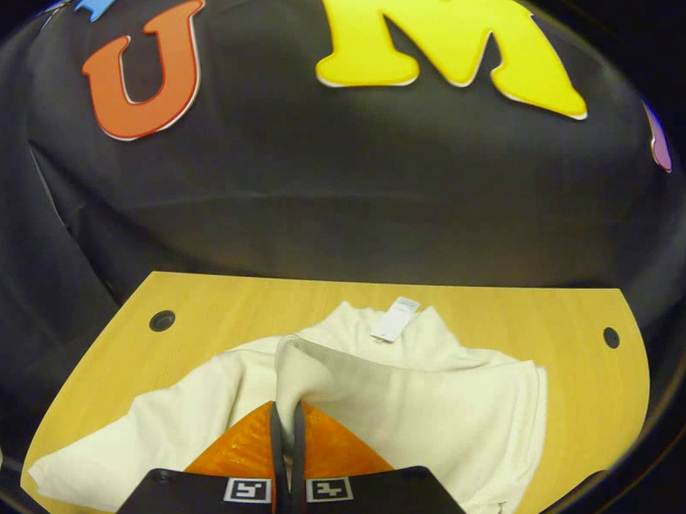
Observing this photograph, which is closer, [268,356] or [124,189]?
[268,356]

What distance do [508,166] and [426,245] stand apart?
19.0 cm

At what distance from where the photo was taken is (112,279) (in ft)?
1.97

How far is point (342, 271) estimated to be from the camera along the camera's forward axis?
0.47m

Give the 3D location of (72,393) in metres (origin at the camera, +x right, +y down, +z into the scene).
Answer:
(-0.463, 0.272, 0.245)

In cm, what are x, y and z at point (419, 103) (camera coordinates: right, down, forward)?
(10.5, -21.4, 28.4)

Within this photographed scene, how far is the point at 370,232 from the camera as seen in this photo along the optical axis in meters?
0.42

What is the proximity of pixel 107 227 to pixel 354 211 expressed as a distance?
1.880 feet

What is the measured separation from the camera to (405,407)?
25.6 cm

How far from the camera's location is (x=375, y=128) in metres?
0.32

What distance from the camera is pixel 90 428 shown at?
7.90 inches

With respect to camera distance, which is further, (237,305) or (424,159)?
(237,305)

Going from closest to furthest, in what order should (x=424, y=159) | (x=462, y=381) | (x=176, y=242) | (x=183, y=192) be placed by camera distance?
1. (x=462, y=381)
2. (x=424, y=159)
3. (x=183, y=192)
4. (x=176, y=242)

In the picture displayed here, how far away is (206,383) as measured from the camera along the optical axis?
0.30m

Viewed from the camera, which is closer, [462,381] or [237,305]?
[462,381]

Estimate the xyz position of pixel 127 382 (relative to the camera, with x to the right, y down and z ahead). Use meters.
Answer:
(-0.328, 0.223, 0.291)

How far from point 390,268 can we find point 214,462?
1.356ft

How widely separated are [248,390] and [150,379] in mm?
172

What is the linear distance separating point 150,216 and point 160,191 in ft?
0.26

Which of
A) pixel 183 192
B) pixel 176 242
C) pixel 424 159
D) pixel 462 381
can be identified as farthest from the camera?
pixel 176 242

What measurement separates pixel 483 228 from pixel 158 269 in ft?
2.19

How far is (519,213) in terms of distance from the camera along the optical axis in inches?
13.76

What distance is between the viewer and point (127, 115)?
0.32 m
